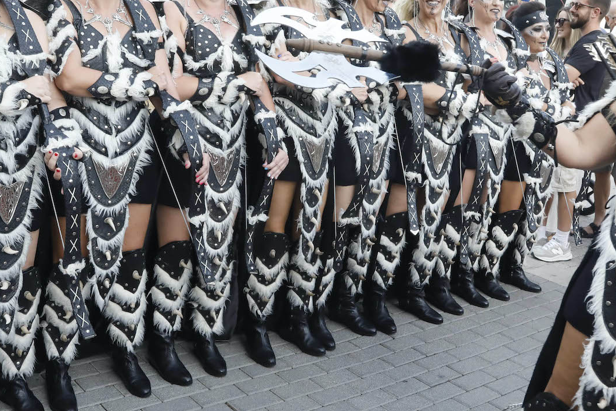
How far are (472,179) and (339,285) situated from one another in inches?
45.1

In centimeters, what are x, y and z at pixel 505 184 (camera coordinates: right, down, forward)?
(137, -15, 555)

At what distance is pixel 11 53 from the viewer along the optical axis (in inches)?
125

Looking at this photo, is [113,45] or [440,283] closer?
[113,45]

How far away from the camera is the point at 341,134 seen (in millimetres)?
4388

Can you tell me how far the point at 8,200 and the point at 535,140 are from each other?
2061mm

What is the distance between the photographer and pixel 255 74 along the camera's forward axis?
388 cm

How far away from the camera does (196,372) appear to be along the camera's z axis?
13.5ft

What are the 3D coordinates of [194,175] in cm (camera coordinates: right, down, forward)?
(-54, -14, 373)

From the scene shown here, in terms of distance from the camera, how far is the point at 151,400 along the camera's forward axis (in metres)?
3.76

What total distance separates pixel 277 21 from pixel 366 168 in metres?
1.08

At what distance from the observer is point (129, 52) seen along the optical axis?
3.49m

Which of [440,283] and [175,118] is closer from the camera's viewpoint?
[175,118]

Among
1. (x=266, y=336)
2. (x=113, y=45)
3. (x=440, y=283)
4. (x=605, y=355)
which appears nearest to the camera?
(x=605, y=355)

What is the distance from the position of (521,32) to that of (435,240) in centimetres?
166

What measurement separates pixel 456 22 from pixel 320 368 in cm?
227

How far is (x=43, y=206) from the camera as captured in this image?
3533 mm

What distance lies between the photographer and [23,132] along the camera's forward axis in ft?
10.5

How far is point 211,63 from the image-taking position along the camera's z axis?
12.5 ft

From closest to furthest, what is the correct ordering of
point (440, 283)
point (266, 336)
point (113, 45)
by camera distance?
1. point (113, 45)
2. point (266, 336)
3. point (440, 283)

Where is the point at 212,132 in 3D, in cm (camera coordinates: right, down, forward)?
(-46, -35, 378)

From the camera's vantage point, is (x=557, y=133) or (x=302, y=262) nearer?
(x=557, y=133)

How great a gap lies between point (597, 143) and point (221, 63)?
6.00 feet
